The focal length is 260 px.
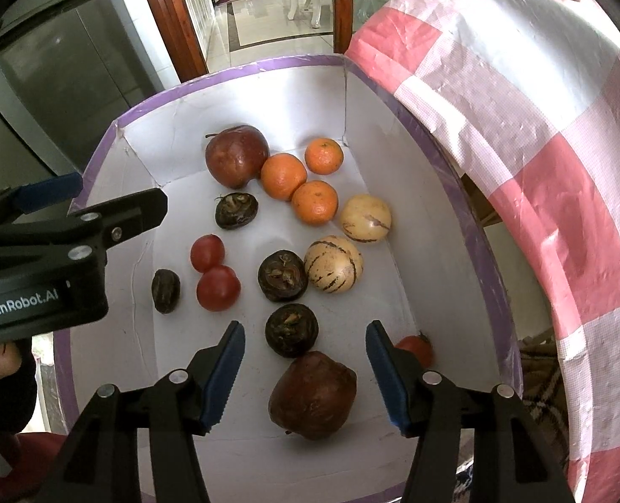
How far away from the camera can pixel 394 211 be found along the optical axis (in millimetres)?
219

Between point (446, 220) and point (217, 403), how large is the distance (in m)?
0.151

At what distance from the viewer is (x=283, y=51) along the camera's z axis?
1.344 metres

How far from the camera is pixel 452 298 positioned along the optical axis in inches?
5.81

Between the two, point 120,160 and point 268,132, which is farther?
point 268,132

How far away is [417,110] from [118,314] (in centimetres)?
25.7

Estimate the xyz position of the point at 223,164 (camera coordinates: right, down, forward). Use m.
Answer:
(-0.083, -0.085, 0.231)

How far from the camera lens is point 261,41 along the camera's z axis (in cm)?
146.9

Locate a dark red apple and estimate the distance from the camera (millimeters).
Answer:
(312,394), 149 millimeters

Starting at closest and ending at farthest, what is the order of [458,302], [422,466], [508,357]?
[422,466] → [508,357] → [458,302]

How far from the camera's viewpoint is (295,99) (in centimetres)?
24.2

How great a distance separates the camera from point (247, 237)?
0.253m

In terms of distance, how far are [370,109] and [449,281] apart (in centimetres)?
16.2

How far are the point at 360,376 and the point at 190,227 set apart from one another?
0.747 ft

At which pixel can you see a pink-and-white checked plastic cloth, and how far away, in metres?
(515, 151), 0.063 metres

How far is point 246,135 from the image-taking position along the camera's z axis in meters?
0.231

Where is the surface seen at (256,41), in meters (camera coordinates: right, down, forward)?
(-0.385, -1.595, 1.469)

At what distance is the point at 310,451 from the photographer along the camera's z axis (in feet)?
0.564

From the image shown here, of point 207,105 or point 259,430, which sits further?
point 207,105
